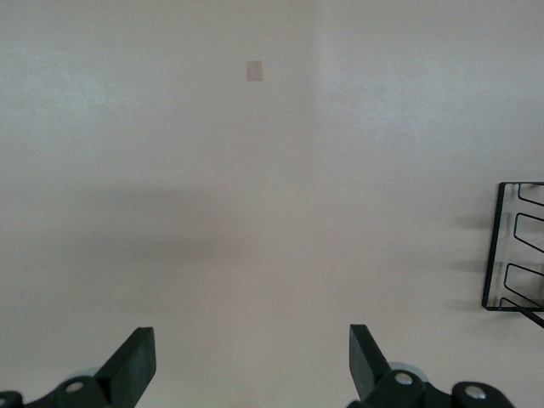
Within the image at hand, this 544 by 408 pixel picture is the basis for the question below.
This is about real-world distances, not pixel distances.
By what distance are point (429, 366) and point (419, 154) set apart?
39.2cm

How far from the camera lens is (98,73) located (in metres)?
0.514

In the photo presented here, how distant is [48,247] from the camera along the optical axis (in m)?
0.572

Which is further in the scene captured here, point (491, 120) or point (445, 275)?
point (445, 275)

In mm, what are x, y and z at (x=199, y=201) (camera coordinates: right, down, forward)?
(-126, -10, 552)

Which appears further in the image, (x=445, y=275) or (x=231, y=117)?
(x=445, y=275)

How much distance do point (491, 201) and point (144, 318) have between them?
636 millimetres

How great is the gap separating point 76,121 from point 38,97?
0.067 m

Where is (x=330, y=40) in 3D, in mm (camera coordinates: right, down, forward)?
(85, -255, 500)

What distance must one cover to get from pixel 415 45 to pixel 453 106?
0.112 metres

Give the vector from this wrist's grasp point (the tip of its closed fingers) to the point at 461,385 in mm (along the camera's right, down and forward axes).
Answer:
(67, -9, -66)

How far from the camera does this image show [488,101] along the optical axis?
513mm

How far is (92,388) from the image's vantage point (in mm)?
103

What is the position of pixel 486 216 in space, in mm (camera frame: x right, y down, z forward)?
(356, 14, 549)

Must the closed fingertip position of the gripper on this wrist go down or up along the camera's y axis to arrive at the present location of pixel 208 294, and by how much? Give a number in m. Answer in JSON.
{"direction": "down", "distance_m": 0.092}

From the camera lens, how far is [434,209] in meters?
0.548

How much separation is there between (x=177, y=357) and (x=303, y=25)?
1.998 ft

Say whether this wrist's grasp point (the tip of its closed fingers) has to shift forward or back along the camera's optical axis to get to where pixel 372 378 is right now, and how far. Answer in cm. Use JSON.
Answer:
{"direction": "back", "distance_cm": 5.0}

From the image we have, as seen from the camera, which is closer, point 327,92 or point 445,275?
point 327,92

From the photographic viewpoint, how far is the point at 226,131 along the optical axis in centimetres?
52.9

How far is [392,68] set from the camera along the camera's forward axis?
50.6cm

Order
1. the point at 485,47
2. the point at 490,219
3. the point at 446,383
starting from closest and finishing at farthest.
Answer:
the point at 485,47 → the point at 490,219 → the point at 446,383

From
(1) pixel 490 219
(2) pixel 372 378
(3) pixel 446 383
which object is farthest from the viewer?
(3) pixel 446 383

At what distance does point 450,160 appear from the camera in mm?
532

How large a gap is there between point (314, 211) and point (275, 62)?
0.243 metres

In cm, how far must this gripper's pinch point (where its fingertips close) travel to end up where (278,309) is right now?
44.1

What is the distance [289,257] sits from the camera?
1.865 ft
